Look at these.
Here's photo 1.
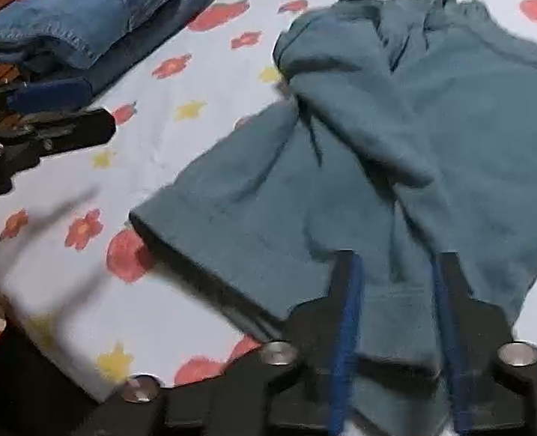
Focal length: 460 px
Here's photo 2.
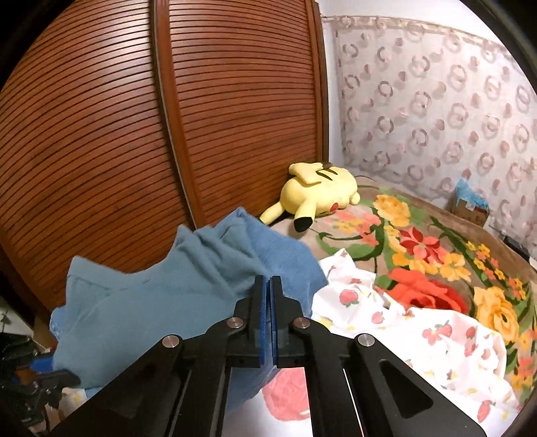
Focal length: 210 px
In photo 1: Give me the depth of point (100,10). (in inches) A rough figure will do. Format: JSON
{"answer_in": 17}
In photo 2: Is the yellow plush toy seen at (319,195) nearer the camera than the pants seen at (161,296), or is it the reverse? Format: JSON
{"answer": "pants"}
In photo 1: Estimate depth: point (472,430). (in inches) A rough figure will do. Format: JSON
{"answer_in": 3}
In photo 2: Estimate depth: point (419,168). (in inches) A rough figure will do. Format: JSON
{"answer_in": 52}
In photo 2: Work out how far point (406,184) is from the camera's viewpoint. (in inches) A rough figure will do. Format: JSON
{"answer_in": 58}
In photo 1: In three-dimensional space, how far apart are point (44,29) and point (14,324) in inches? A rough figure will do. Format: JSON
{"answer_in": 11}
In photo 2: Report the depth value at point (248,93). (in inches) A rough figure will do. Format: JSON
{"answer_in": 24}
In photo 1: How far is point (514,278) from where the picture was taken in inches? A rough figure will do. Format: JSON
{"answer_in": 8}
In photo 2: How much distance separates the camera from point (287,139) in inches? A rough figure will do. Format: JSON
{"answer_in": 33}
